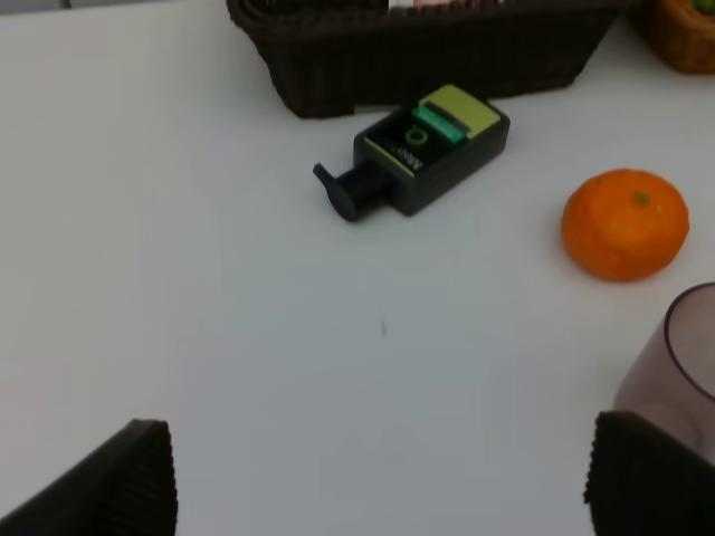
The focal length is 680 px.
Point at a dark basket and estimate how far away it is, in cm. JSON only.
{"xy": [339, 56], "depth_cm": 47.1}
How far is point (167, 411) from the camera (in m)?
0.382
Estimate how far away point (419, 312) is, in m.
0.421
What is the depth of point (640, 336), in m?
0.410
